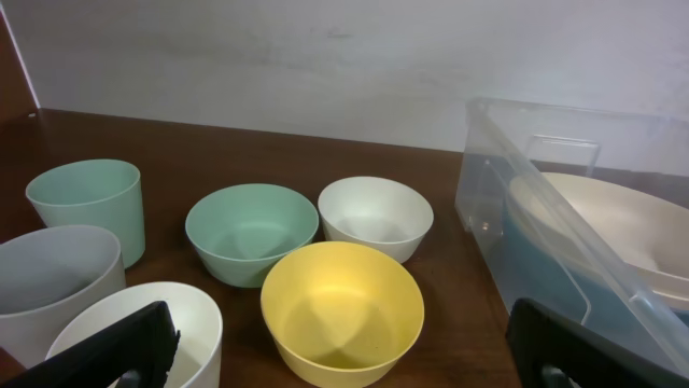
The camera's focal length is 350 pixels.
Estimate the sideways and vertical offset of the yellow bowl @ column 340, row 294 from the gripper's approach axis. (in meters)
It's 0.004 meters left and 0.142 meters down in the gripper's frame.
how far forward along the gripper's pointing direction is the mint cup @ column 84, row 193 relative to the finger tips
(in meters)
I'd say 0.209 meters.
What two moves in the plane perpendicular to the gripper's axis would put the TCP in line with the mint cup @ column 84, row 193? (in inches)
To line the gripper up with the mint cup @ column 84, row 193 in its own frame, it should move 9.3 inches left and 2.5 inches down.
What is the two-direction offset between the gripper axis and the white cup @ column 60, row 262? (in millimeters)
The alignment correction needed for the white cup @ column 60, row 262 in the gripper's own frame is 196 millimeters left and 75 millimeters down.
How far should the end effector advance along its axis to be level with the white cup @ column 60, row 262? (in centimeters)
About 12.2 centimeters.
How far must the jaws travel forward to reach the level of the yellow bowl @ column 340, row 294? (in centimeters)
It's 16.7 centimeters.
